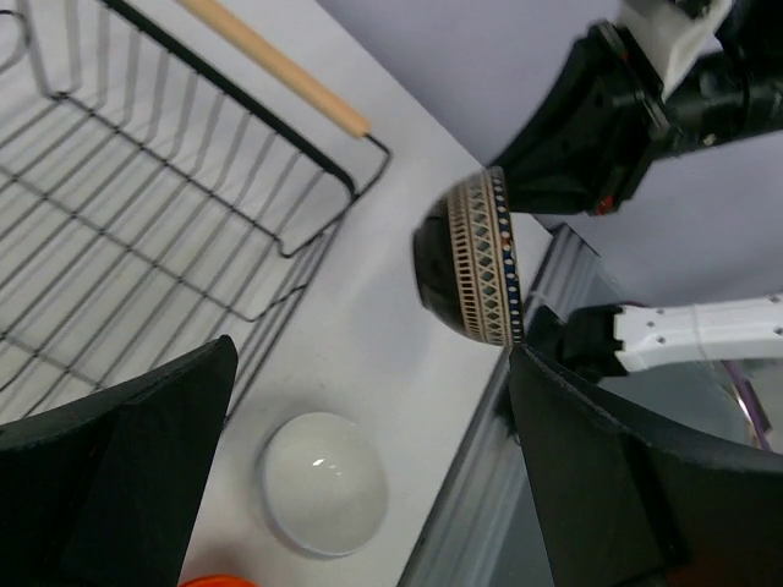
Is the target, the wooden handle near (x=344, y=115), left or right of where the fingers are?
Left, I think.
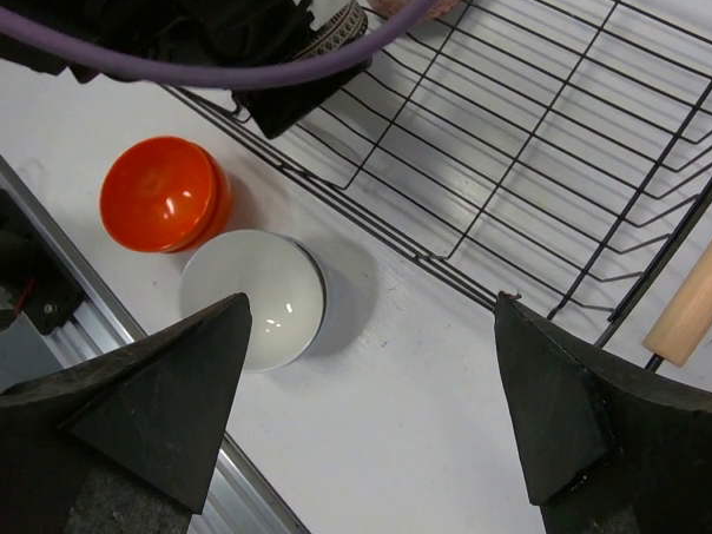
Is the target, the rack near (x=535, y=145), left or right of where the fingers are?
Right, I think.
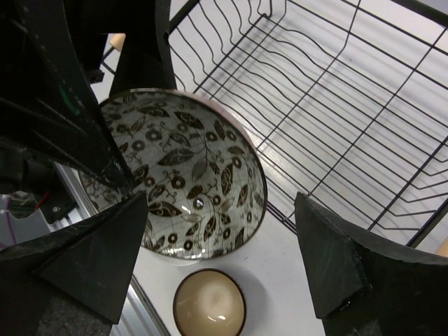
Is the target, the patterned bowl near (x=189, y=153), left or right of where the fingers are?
Left, I think.
